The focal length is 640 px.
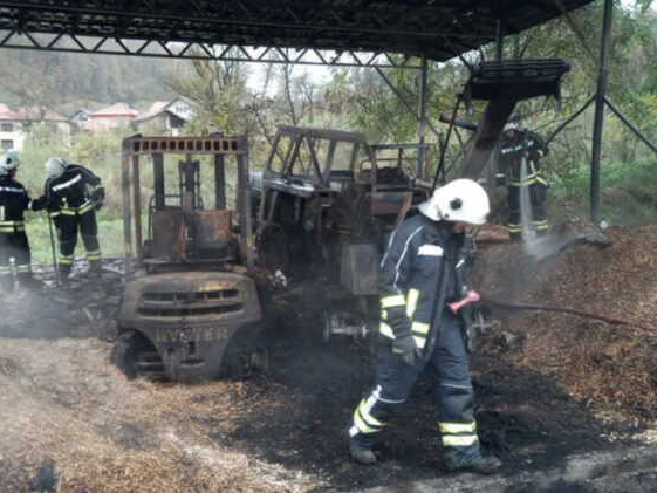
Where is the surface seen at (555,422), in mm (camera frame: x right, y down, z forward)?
(1829, 1416, 5256)

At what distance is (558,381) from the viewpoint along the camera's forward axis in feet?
20.4

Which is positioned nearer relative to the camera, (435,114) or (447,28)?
(447,28)

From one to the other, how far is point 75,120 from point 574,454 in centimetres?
5253

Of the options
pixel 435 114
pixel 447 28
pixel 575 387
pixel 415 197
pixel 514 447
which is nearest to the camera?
pixel 514 447

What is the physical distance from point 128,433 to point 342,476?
166 centimetres

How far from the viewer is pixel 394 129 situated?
16.7 m

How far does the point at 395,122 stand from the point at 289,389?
11.7 meters

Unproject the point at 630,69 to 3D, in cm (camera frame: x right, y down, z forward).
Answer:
(655, -384, 1422)

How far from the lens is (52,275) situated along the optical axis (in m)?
10.7

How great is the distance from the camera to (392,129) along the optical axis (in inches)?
658

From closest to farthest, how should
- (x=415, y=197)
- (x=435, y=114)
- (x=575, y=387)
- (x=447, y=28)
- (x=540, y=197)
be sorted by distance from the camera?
(x=575, y=387) < (x=415, y=197) < (x=540, y=197) < (x=447, y=28) < (x=435, y=114)

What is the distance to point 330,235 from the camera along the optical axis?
7413 millimetres

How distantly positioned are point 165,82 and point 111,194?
4.83 meters

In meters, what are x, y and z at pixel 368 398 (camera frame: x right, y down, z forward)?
(0.27, 1.06, 4.48)

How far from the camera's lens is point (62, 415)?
186 inches

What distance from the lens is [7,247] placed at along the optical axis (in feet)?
29.8

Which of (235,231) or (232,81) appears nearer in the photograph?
(235,231)

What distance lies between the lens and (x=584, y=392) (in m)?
5.87

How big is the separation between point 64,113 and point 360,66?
51.7 meters

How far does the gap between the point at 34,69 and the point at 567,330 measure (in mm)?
64039

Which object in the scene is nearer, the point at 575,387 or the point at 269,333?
the point at 575,387

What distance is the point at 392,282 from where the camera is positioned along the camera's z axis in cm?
425
